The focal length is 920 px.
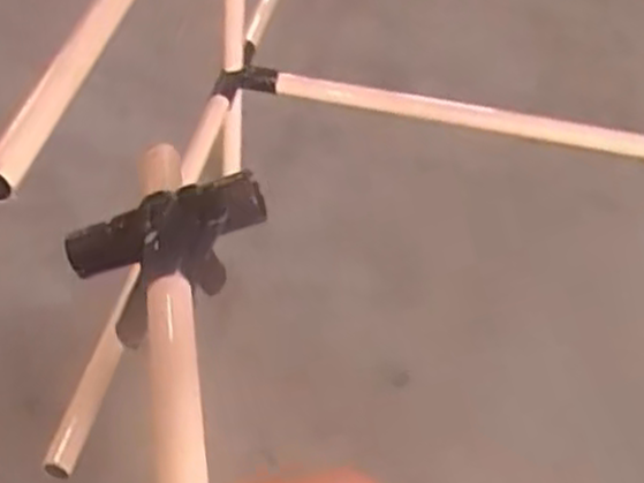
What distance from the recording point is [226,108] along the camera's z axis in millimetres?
1182

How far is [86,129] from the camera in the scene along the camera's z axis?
1408 millimetres

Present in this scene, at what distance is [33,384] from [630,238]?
0.870 meters

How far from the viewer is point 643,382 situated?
1264 millimetres

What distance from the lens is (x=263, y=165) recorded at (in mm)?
1369

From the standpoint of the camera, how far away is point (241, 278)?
50.33 inches

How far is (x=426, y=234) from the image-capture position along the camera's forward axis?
1.378 m

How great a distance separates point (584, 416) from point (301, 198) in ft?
1.553

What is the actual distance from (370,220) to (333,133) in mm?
149

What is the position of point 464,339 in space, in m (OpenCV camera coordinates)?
(0.183, 0.133, 1.294)

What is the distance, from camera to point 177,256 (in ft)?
1.773

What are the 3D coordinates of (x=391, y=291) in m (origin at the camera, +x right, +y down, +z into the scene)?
(0.089, 0.070, 1.334)

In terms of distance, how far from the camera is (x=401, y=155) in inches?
55.53

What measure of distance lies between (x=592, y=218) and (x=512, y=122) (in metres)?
0.315

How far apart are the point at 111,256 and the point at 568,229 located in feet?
3.198

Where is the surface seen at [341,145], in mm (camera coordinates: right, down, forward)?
(22, -143, 1410)

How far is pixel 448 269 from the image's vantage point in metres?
1.354
